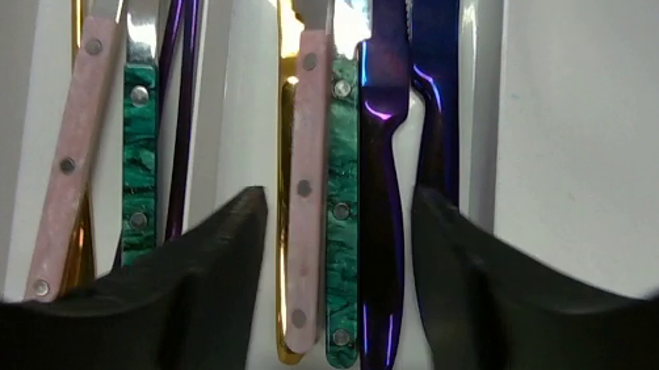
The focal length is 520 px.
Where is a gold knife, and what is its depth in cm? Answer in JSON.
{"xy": [290, 29], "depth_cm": 20.2}
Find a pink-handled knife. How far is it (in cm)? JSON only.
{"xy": [95, 62], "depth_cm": 19.5}
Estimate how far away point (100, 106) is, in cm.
19.7
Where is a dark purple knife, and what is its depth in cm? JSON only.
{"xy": [386, 59], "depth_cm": 20.1}
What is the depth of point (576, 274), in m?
0.20
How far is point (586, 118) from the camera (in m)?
0.20
